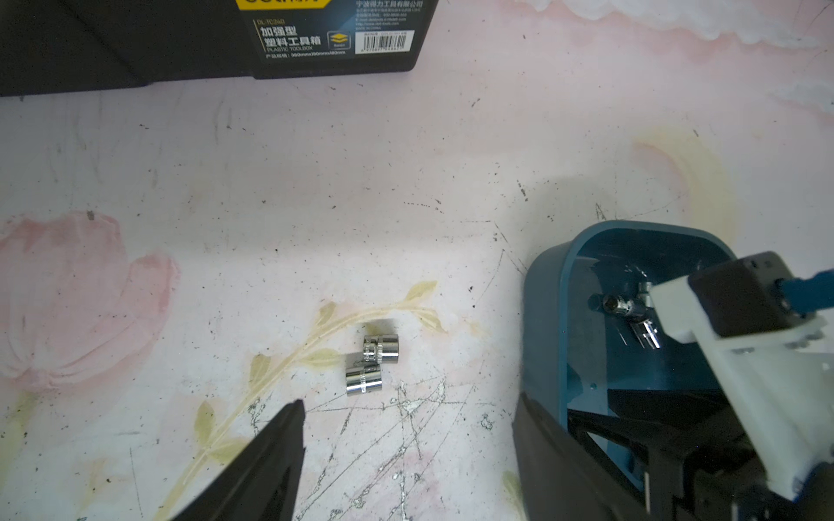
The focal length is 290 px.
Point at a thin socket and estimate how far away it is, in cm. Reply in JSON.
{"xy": [380, 350], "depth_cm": 21.0}
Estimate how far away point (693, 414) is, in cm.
18.3
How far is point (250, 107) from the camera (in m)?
0.225
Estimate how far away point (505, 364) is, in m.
0.245
